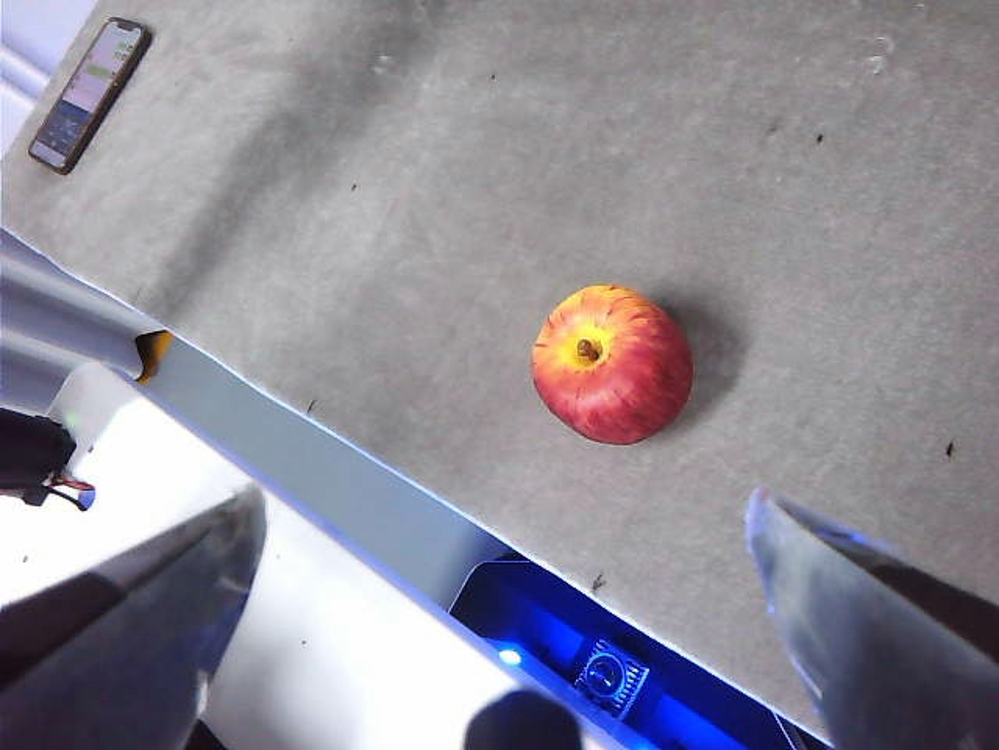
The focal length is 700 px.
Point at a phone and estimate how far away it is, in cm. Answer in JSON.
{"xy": [92, 74], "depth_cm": 68.4}
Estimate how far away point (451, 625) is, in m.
0.368
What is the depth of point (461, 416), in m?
0.400
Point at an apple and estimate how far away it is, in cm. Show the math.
Pixel: (612, 364)
Edge pixels: (545, 320), (681, 411)
Apparent size = sqrt((681 - 545)^2 + (411 - 320)^2) = 164 px
Real size ≈ 7.4 cm
Distance = focal length * real size / apparent size = 700 * 7.4 / 164 = 31.6 cm
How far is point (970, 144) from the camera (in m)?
0.325
